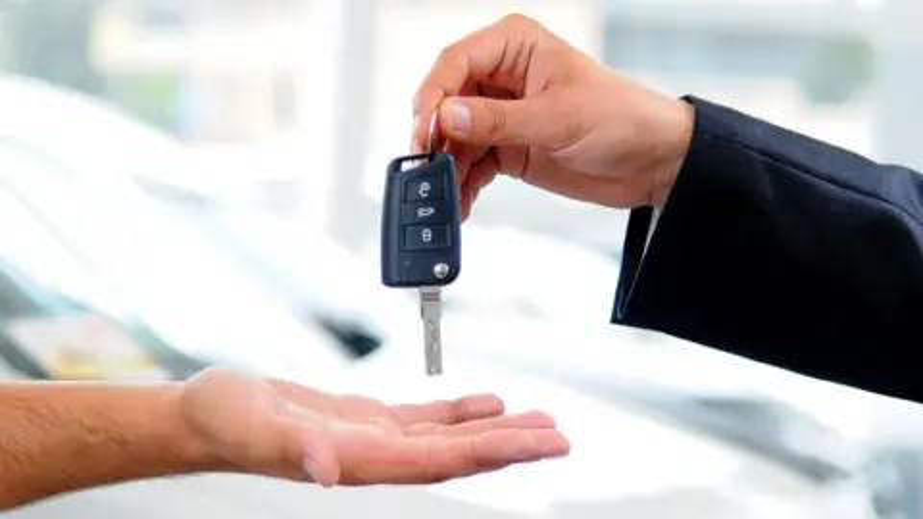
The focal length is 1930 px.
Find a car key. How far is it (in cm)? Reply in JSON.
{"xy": [424, 235], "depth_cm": 99.9}
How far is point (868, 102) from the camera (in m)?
1.316
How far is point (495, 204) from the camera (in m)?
1.389
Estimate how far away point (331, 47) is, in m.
1.398
